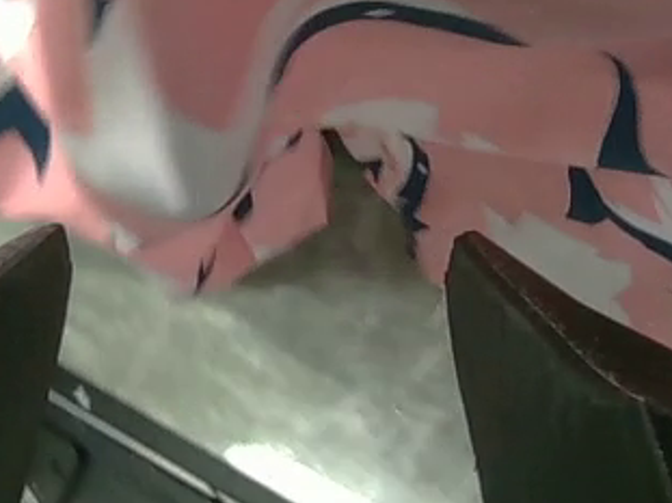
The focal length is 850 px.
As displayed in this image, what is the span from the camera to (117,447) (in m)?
0.477

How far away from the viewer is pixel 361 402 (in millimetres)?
446

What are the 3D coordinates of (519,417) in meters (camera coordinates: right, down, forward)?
(0.022, 0.020, 0.106)

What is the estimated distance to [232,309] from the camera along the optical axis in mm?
476

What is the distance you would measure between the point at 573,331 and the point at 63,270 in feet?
0.286

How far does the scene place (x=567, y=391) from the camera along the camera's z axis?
88 mm

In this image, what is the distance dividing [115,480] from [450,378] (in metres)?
0.191

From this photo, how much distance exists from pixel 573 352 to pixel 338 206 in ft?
1.238

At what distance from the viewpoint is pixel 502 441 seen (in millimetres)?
114

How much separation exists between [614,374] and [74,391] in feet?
1.468

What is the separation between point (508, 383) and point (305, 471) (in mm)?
353

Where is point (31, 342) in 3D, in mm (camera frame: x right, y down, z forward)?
(-46, 14, 128)

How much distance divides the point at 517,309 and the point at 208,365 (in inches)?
14.99

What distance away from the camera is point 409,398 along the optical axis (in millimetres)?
439

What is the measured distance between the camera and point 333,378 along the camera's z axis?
45.3 cm

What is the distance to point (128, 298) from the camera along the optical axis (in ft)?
1.626

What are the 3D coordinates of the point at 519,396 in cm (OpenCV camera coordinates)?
(2.2, 1.7, 10.5)

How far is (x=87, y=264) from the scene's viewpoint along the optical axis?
0.508 metres
